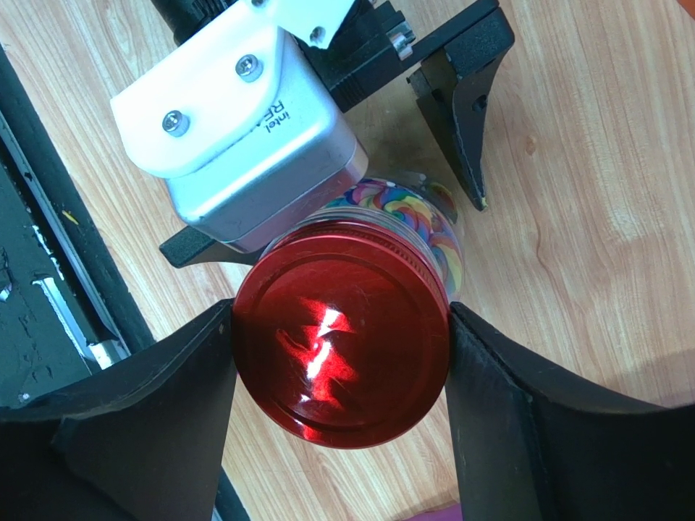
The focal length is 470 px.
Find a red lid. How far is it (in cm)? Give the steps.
Pixel: (341, 324)
Endpoints: (232, 339), (448, 330)
Size in the image = √((448 - 232)² + (339 - 330)²) = 216 px
Actual size ≈ 6.0 cm
Distance from the camera = focal length × actual size / size in the image = 470 × 6.0 / 216 = 13.1 cm
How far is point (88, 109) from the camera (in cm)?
27.9
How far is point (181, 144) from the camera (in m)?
0.105
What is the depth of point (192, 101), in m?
0.105
